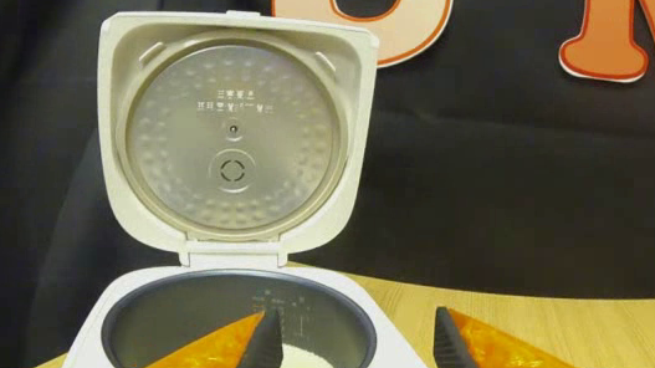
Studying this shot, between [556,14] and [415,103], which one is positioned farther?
[415,103]

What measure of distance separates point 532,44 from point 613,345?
48.0 cm

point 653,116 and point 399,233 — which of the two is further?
point 399,233

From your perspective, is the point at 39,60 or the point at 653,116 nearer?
the point at 653,116

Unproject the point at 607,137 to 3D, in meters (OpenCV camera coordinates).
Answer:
(0.352, -0.058, 0.409)

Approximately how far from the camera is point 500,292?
569mm

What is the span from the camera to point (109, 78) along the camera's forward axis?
287mm

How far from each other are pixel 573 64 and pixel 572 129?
0.095 m

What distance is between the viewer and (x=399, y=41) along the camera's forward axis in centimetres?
47.7

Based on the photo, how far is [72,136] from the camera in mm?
596

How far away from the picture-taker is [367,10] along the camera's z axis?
49.9 centimetres

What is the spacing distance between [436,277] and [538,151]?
0.276 meters

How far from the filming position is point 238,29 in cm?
30.0

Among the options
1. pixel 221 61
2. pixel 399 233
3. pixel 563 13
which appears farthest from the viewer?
pixel 399 233

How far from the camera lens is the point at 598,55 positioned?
371mm

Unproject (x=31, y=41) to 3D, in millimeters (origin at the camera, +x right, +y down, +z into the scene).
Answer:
(-501, -248, 486)

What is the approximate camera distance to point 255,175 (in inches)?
14.73

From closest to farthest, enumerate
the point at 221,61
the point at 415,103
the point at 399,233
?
the point at 221,61 < the point at 415,103 < the point at 399,233

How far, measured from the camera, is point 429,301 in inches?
22.70

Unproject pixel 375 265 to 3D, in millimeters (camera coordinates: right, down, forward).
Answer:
(77, 151, 630)

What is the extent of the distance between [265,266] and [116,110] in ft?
0.736

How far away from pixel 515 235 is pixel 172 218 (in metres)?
0.447

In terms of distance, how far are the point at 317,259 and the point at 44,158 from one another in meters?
0.516
